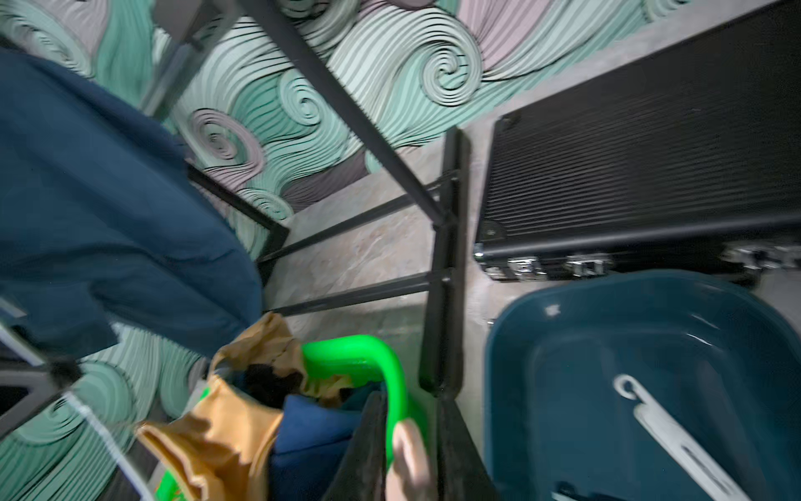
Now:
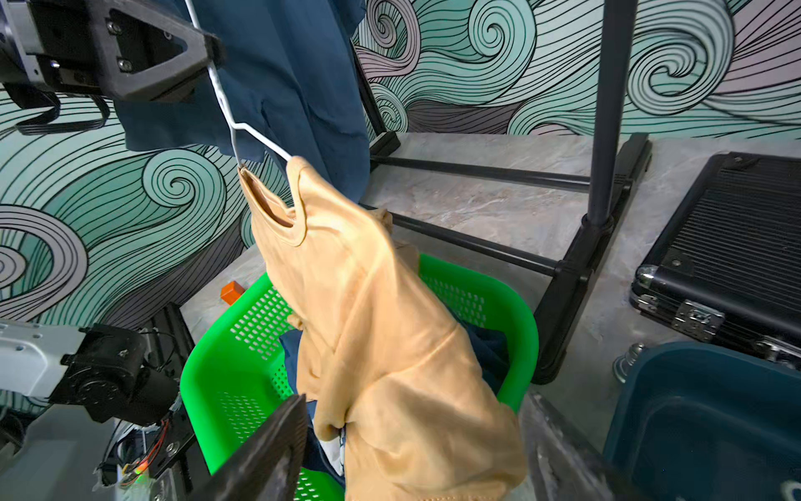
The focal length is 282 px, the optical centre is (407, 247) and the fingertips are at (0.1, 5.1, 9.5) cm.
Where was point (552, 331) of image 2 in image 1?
[439, 343]
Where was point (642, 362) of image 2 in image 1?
[493, 333]
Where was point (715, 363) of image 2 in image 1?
[542, 304]
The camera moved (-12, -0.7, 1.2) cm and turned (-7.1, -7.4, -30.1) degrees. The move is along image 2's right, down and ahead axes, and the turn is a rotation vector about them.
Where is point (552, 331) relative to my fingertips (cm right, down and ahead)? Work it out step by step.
Match in image 1: (439, 343)
Lens distortion: small
Corrected for the turn = (439, 343) rotated by (7.1, 7.4, 30.1) degrees = (430, 320)
Disparity in x = 430 - 552 = -122 px
Pixels from centre = 430 - 407 = 23 px
Depth = (focal length * move right - pixels from centre * move ahead) / disparity = (282 * (-12) - 23 * 1.2) / (-122) = (-3384 - 27.6) / (-122) = -3411.6 / (-122) = 28.0 cm
Right of the camera: about 14.4 cm
Down from the camera: about 7.7 cm
From the fingertips = (right, down, depth) - fingertips = (14.4, 7.7, 28.0) - (0.1, 5.1, 9.5) = (14.3, 2.6, 18.5) cm
Would the fingertips close on that exact spot? no
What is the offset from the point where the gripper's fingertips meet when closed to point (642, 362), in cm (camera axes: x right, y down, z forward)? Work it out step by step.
Match in image 1: (493, 333)
Lens distortion: small
Corrected for the turn = (493, 333) rotated by (7.1, 7.4, 30.1) degrees = (482, 340)
Disparity in x = 482 - 642 = -160 px
Pixels from centre = 482 - 407 = 75 px
Depth = (focal length * move right - pixels from centre * move ahead) / disparity = (282 * (-12) - 75 * 1.2) / (-160) = (-3384 - 90) / (-160) = -3474 / (-160) = 21.7 cm
Right of the camera: about 18.1 cm
Down from the camera: about 8.2 cm
From the fingertips = (right, down, depth) - fingertips = (18.1, 8.2, 21.7) - (0.1, 5.1, 9.5) = (18.0, 3.1, 12.2) cm
Would the fingertips close on that exact spot? no
